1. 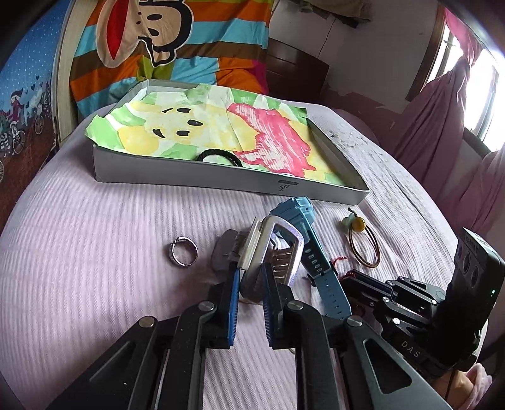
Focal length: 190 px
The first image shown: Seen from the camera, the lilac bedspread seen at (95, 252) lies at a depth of 3.5 inches.
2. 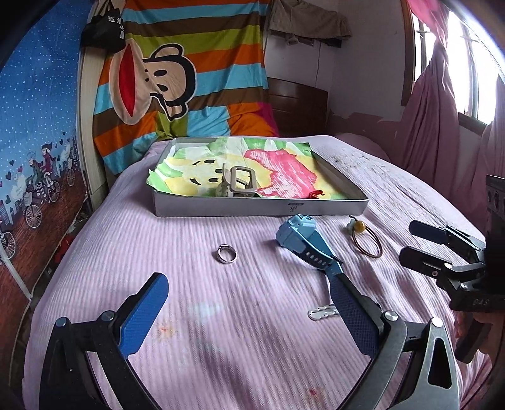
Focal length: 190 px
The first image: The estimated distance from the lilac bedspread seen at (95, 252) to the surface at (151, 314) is 2.0 inches.
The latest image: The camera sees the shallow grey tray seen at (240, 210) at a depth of 9.5 inches.
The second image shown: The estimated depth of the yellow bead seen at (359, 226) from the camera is 9.5 inches.
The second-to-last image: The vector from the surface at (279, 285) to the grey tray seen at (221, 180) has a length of 4.1 inches.
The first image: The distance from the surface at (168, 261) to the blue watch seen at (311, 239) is 4.1 inches.
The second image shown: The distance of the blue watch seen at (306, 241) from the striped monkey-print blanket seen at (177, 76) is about 58.2 inches.
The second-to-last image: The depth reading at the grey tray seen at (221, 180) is 6.5 inches.
